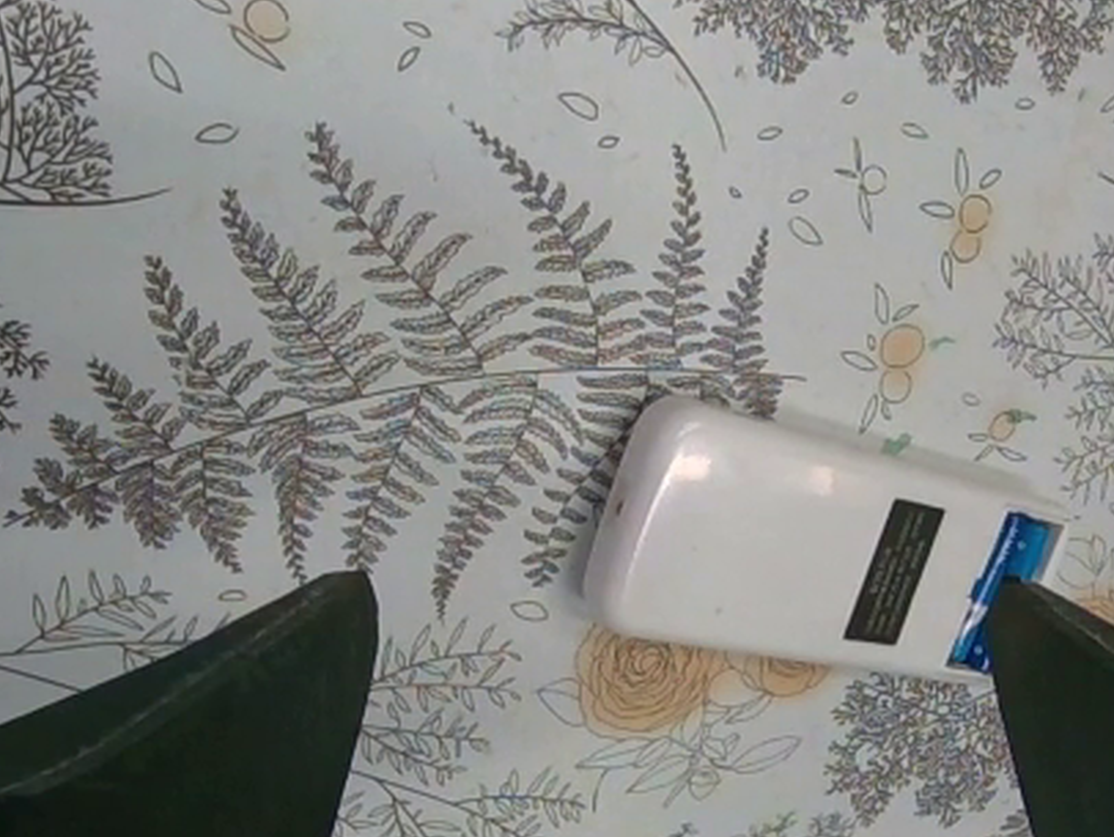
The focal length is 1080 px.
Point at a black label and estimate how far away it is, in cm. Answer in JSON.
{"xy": [906, 544], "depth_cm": 26.2}
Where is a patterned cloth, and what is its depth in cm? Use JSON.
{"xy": [314, 160], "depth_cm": 19.5}
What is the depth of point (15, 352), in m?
0.184
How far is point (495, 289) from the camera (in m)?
0.217
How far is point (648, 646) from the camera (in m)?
0.260
